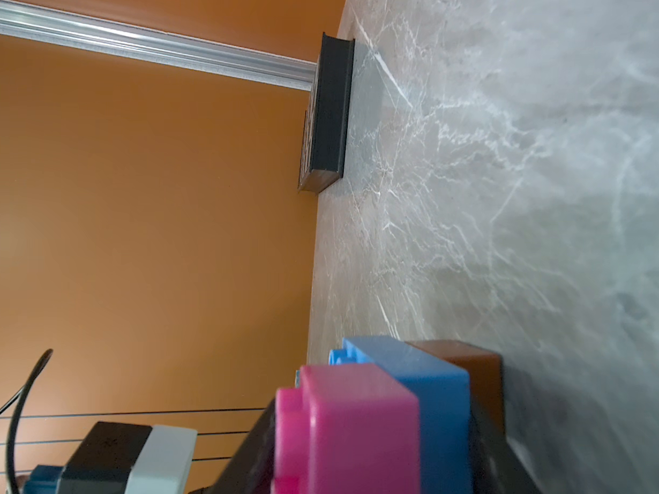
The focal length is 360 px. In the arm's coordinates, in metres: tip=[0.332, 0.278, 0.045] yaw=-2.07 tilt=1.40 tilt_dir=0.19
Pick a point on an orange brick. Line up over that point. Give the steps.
Orange brick: pixel (487, 385)
Spot straight below the gripper: (489, 413)
Error right in the picture ≈ 0.001 m
Error up in the picture ≈ 0.006 m
Picture right, in the arm's axes = (cos(yaw), sin(yaw)) = (cos(-2.07), sin(-2.07)) = (-0.479, -0.878)
Picture up, in the arm's axes = (-sin(yaw), cos(yaw)) = (0.878, -0.479)
Move = error right · picture right + error up · picture up = 0.001 · (-0.479, -0.878) + 0.006 · (0.878, -0.479) = (0.005, -0.004) m
New position = tip + move = (0.332, 0.278) + (0.005, -0.004) = (0.337, 0.274) m
Length of the move = √(0.005² + (-0.004)²) = 0.006 m
Lined up before the move (within 0.02 m)? 0.006 < 0.02, so yes
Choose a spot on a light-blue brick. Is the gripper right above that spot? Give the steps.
Light-blue brick: pixel (434, 397)
Spot straight below the gripper: (489, 413)
Error right in the picture ≈ 0.019 m, after correcting for the viewing angle (in raw pixels, the point is left of the landing spot)
Error up in the picture ≈ 0.005 m
Picture right, in the arm's axes = (cos(yaw), sin(yaw)) = (cos(-2.07), sin(-2.07)) = (-0.479, -0.878)
Picture up, in the arm's axes = (-sin(yaw), cos(yaw)) = (0.878, -0.479)
Move = error right · picture right + error up · picture up = 0.019 · (-0.479, -0.878) + 0.005 · (0.878, -0.479) = (-0.005, -0.019) m
New position = tip + move = (0.332, 0.278) + (-0.005, -0.019) = (0.327, 0.259) m
Length of the move = √((-0.005)² + (-0.019)²) = 0.01965 m
Lined up (within 0.02 m)? 0.01965 < 0.02, so yes
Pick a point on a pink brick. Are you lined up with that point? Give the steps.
Pink brick: pixel (351, 452)
Spot straight below the gripper: (489, 413)
Error right in the picture ≈ 0.031 m, after correcting for the viewing angle (in raw pixels, the point is left of the landing spot)
Error up in the picture ≈ -0.002 m
Picture right, in the arm's axes = (cos(yaw), sin(yaw)) = (cos(-2.07), sin(-2.07)) = (-0.479, -0.878)
Picture up, in the arm's axes = (-sin(yaw), cos(yaw)) = (0.878, -0.479)
Move = error right · picture right + error up · picture up = 0.031 · (-0.479, -0.878) + (-0.002) · (0.878, -0.479) = (-0.017, -0.026) m
New position = tip + move = (0.332, 0.278) + (-0.017, -0.026) = (0.315, 0.252) m
Length of the move = √((-0.017)² + (-0.026)²) = 0.031 m
Lined up (within 0.02 m)? 0.031 ≥ 0.02, so no
